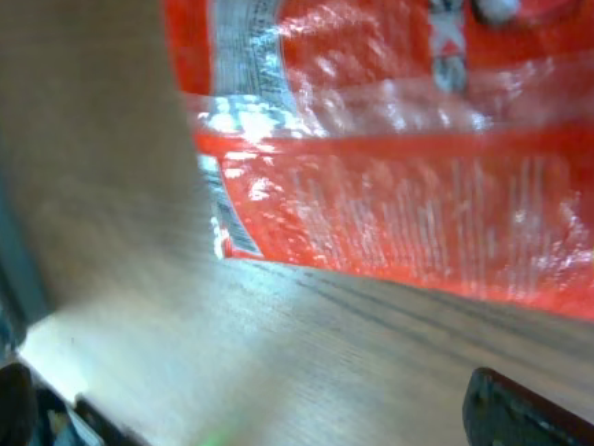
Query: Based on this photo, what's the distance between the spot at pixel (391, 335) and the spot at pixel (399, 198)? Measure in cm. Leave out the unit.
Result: 9
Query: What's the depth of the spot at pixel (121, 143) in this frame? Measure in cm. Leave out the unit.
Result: 24
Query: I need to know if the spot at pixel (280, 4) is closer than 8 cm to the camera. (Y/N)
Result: N.
